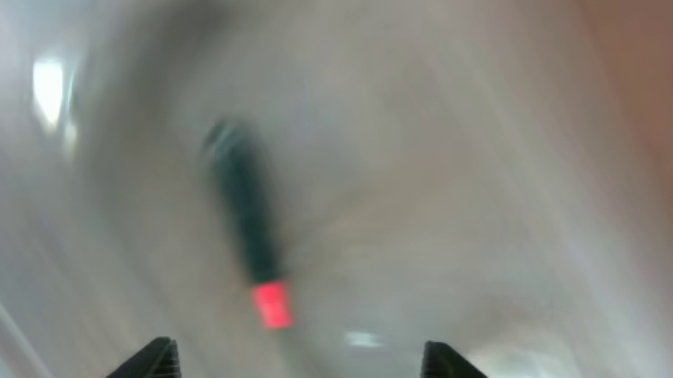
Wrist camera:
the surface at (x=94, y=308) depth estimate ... 237 mm.
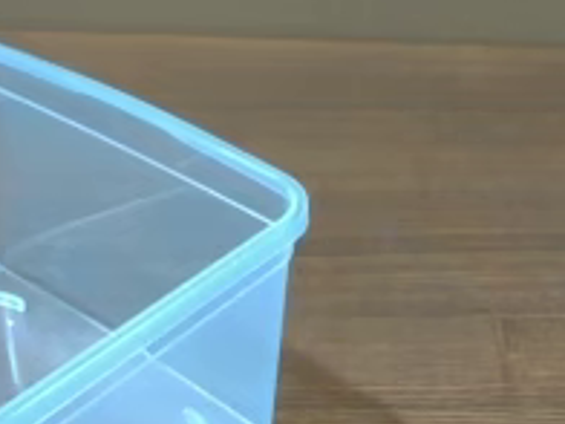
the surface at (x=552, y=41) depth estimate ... 610 mm.
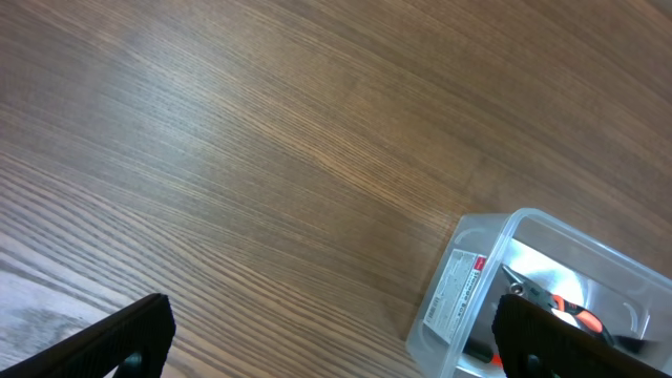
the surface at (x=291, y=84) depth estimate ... 341 mm.
